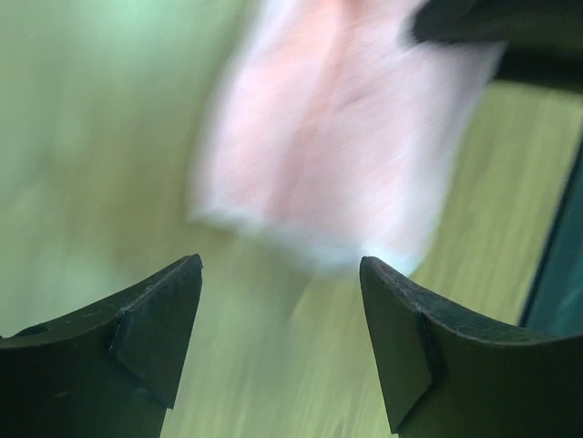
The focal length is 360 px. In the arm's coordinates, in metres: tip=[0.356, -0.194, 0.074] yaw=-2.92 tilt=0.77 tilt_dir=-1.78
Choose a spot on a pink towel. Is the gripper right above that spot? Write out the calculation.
Pink towel: at (337, 123)
Spot straight below the gripper: (242, 232)
Error right in the picture ≈ 0.048 m
Error up in the picture ≈ 0.060 m
Picture right, in the arm's axes = (cos(yaw), sin(yaw)) = (cos(-2.92), sin(-2.92)) = (-0.976, -0.220)
Picture up, in the arm's axes = (-sin(yaw), cos(yaw)) = (0.220, -0.976)
Move = error right * picture right + error up * picture up = 0.048 * (-0.976, -0.220) + 0.060 * (0.220, -0.976) = (-0.034, -0.069) m
Target = tip + move = (0.356, -0.194) + (-0.034, -0.069) = (0.322, -0.263) m
Distance to move = sqrt((-0.034)^2 + (-0.069)^2) = 0.077 m
Lined up (within 0.02 m)? 0.077 >= 0.02, so no
